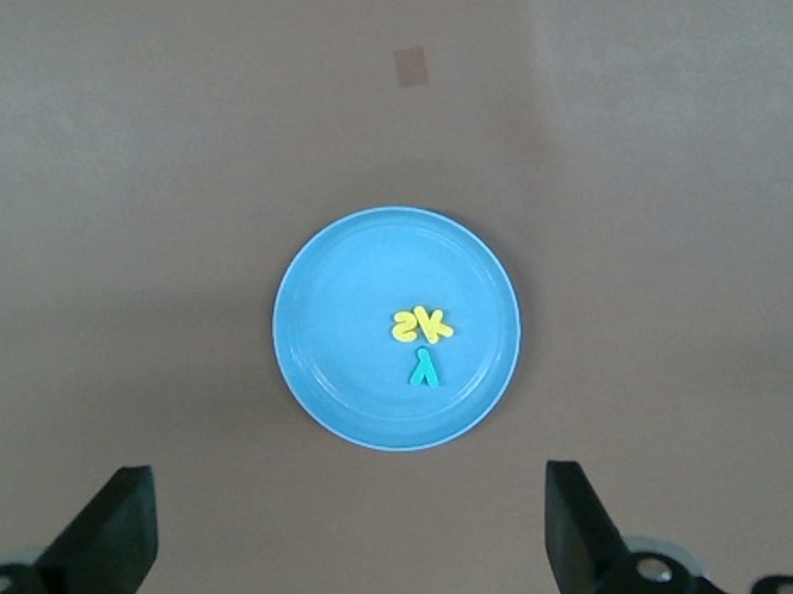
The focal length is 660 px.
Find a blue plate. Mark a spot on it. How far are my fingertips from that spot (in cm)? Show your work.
Where the fingertips would meet: at (353, 476), depth ≈ 16.4 cm
Blue plate: at (373, 363), depth ≈ 54.8 cm
Forward = object depth - fingertip depth = 54.8 - 16.4 = 38.4 cm
Right of the fingertips ≈ -0.8 cm
Down from the fingertips ≈ 5.1 cm
Distance = sqrt(forward^2 + right^2 + down^2) = sqrt(38.4^2 + (-0.8)^2 + 5.1^2) = 38.7 cm
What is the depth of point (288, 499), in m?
0.569
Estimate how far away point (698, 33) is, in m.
0.514
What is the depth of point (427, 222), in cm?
52.8
